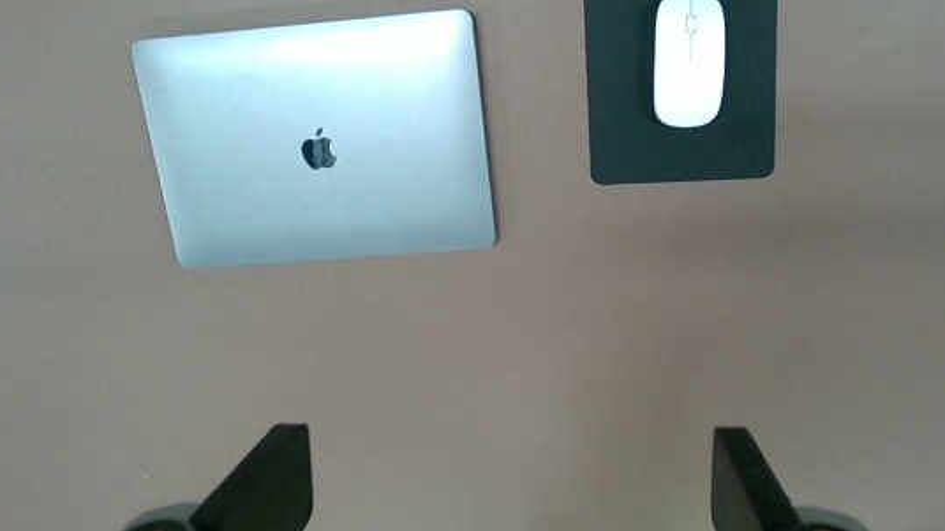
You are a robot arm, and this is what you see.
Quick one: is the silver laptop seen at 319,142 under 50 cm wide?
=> yes
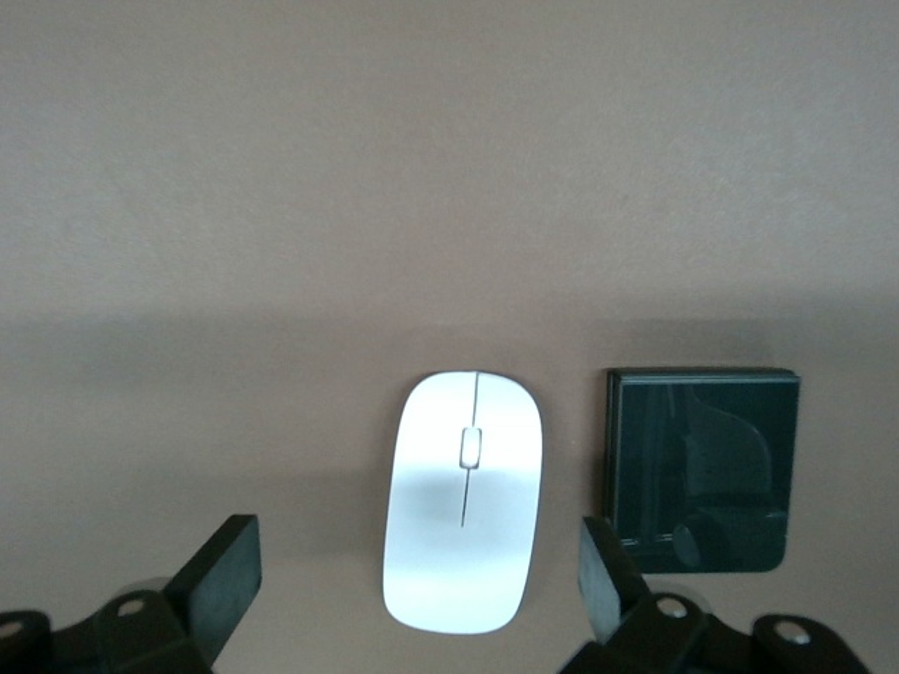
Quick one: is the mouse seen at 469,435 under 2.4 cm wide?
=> no
